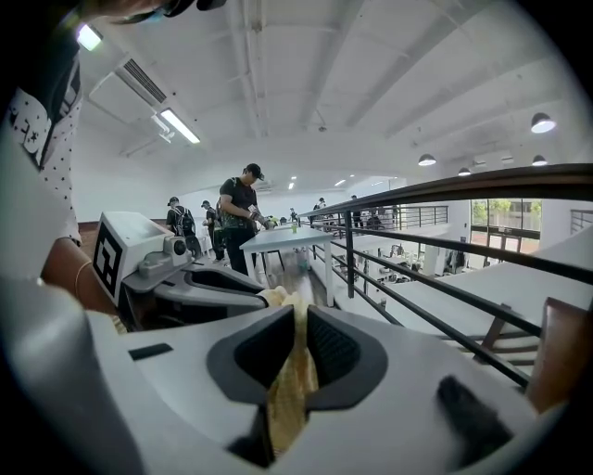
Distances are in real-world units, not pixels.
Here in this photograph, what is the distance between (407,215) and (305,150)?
16.237ft

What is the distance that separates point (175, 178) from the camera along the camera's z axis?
3.395 meters

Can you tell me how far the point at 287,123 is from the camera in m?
3.300

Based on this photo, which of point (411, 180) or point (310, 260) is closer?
point (310, 260)

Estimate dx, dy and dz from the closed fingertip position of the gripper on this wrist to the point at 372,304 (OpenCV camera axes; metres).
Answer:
(0.565, 0.468, 0.845)

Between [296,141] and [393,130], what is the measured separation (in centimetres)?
330.5

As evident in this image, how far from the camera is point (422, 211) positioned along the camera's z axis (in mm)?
5032

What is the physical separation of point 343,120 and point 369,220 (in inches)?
153.82

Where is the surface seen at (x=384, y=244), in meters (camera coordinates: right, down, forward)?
(3.268, 0.270, 4.949)

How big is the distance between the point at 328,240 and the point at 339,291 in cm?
67.2

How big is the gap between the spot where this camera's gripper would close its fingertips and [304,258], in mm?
3026

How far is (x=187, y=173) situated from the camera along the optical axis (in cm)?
344.4

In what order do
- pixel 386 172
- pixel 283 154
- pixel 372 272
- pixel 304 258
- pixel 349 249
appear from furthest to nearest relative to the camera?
pixel 372 272
pixel 386 172
pixel 283 154
pixel 304 258
pixel 349 249

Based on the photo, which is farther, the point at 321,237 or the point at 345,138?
the point at 345,138

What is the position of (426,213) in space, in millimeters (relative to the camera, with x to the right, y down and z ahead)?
(5825, -1088, 5074)

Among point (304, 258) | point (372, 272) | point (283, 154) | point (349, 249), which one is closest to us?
point (349, 249)

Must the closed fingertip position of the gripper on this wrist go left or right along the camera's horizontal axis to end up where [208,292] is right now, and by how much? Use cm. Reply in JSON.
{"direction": "left", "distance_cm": 7.8}

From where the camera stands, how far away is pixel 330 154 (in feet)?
13.278

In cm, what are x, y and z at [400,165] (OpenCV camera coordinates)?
(388.1, -276.9, 434.3)

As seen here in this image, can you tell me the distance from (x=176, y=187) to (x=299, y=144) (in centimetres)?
417.2

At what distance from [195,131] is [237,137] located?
1.234m

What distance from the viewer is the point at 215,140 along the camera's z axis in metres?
3.227

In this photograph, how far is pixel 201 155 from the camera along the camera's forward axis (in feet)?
11.092

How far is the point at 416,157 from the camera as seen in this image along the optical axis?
4.246 metres

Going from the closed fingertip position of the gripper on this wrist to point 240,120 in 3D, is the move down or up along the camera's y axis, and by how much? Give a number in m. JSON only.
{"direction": "up", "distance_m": 3.001}

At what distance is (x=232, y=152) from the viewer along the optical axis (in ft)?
11.710

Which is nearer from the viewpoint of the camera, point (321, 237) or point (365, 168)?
point (321, 237)
